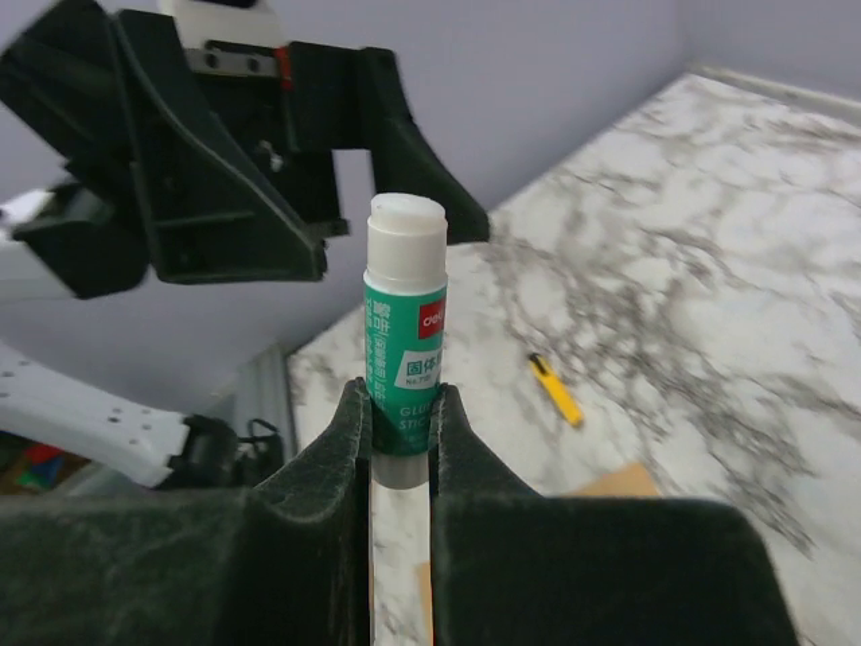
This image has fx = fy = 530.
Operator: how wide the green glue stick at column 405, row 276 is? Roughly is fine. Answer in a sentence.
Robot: The span of the green glue stick at column 405, row 276 from edge to edge is 2 centimetres.
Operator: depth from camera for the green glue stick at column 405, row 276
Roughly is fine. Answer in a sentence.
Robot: From the lens, the green glue stick at column 405, row 276 is about 11 centimetres away.
